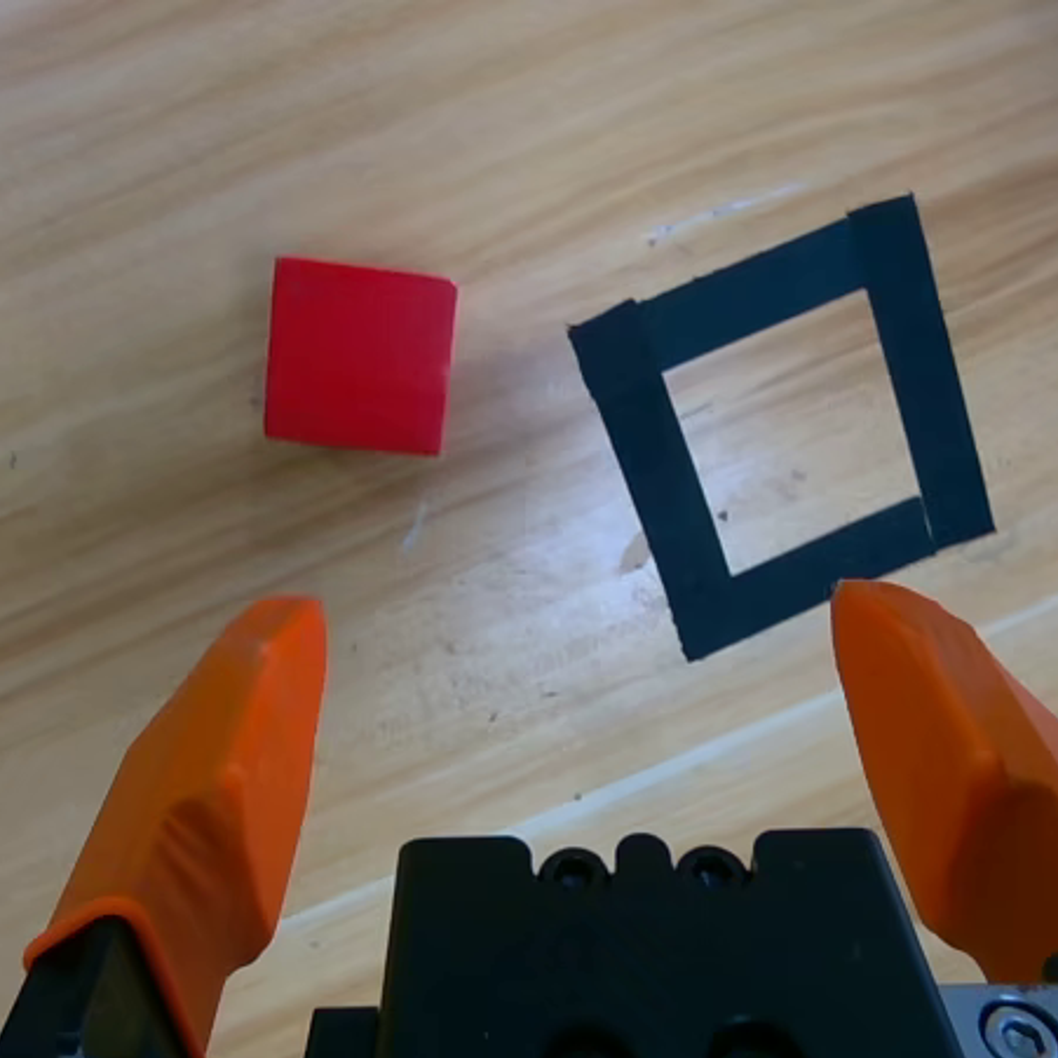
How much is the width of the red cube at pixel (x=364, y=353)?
4.0 centimeters
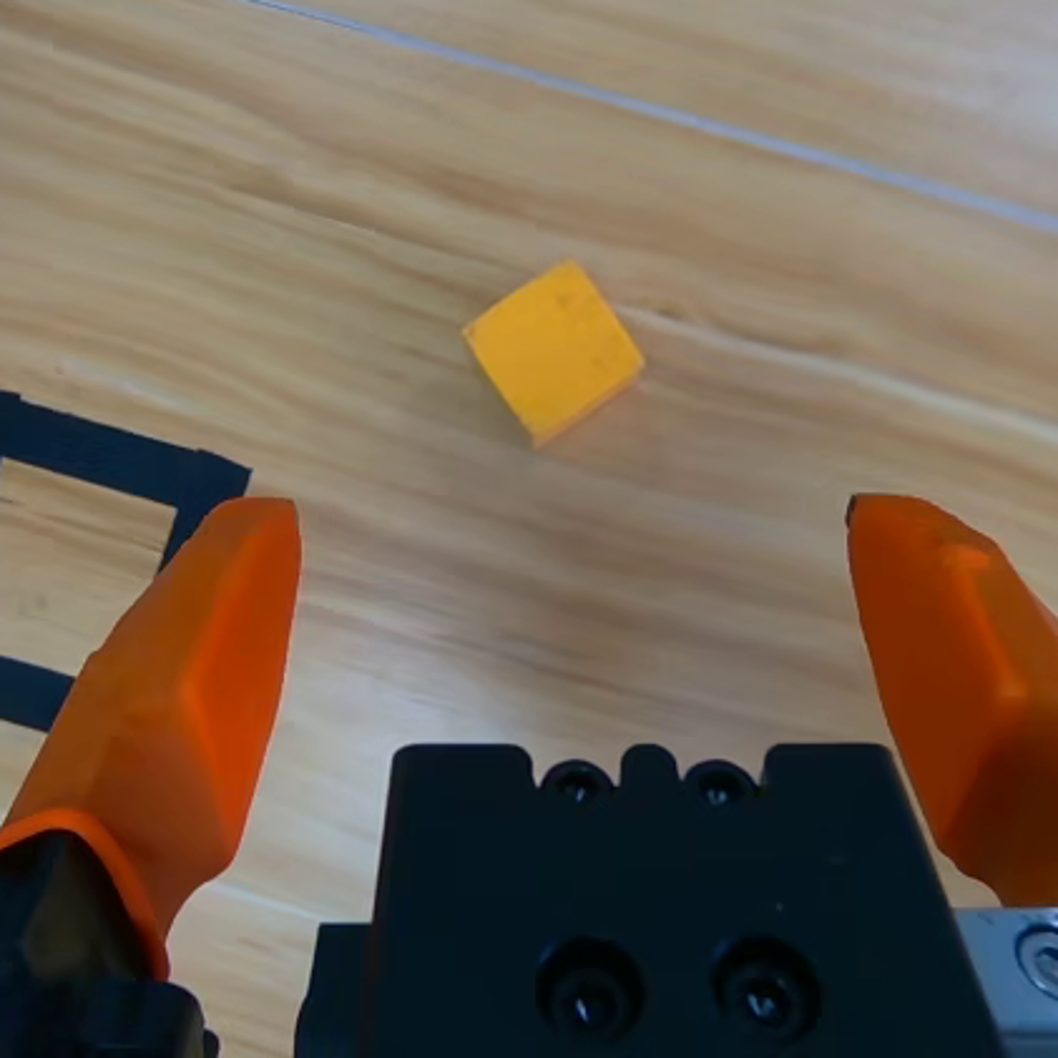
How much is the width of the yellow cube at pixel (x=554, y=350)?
4.1 centimeters
